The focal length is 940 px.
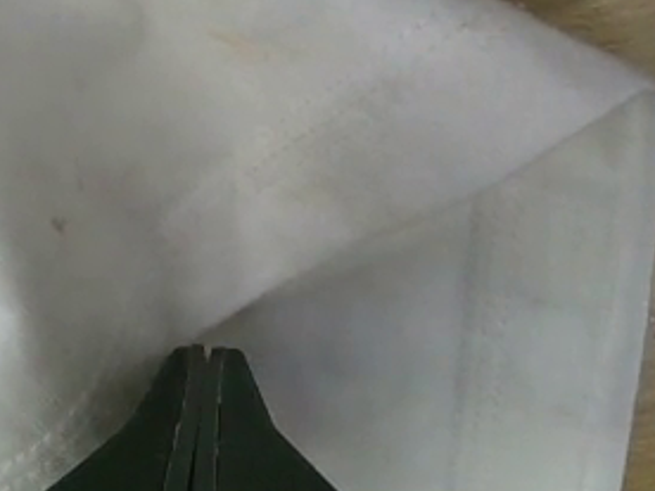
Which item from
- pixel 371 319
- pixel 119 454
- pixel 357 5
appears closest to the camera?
pixel 119 454

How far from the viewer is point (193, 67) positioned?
0.131m

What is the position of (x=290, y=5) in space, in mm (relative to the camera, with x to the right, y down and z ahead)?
(-5, -32, 124)

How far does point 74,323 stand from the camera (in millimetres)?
133

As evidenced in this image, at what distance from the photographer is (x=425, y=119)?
12.9 centimetres

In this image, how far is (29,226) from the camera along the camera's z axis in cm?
12.7

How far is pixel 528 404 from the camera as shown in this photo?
0.149 metres

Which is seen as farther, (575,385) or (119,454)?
(575,385)

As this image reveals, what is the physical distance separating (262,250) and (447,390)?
1.47 inches

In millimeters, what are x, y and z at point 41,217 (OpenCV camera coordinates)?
(-40, -4, 128)

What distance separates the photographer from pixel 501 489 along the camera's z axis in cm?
15.4

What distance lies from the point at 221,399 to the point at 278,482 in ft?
0.092

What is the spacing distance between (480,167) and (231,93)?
0.119 feet

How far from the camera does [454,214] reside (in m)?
0.139

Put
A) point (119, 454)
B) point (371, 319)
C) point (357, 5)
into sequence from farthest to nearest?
point (371, 319) > point (357, 5) > point (119, 454)

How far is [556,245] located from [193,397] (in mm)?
58

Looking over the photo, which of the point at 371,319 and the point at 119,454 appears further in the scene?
the point at 371,319

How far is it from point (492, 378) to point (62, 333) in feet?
0.217

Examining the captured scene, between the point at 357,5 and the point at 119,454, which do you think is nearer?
the point at 119,454

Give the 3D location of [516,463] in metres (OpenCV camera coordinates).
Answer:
(0.030, 0.035, 0.152)

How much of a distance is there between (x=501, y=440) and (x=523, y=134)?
0.051 metres

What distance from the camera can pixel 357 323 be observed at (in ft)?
0.478

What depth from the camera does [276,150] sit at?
13.4 cm
